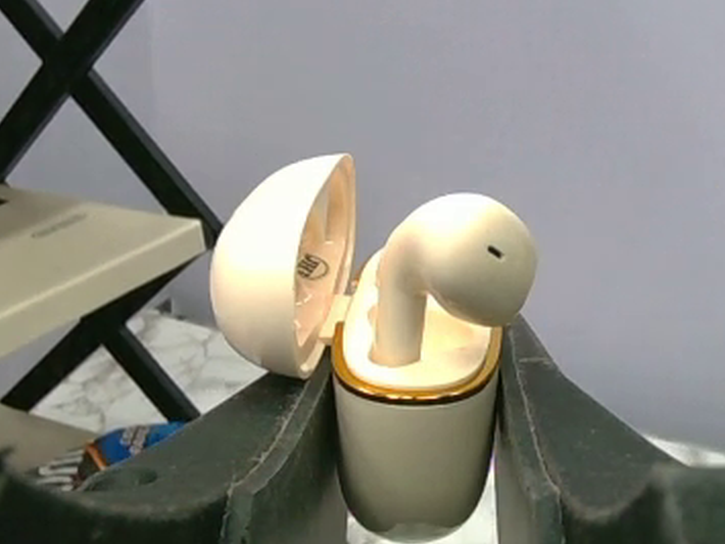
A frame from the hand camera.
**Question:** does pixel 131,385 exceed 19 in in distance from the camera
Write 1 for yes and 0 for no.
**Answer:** 1

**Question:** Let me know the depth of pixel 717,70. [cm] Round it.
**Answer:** 62 cm

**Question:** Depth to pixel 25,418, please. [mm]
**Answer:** 717 mm

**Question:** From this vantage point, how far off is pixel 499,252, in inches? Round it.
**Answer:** 4 in

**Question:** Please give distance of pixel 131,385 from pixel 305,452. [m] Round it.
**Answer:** 0.74 m

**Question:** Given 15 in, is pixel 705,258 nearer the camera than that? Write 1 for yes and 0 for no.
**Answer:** 0

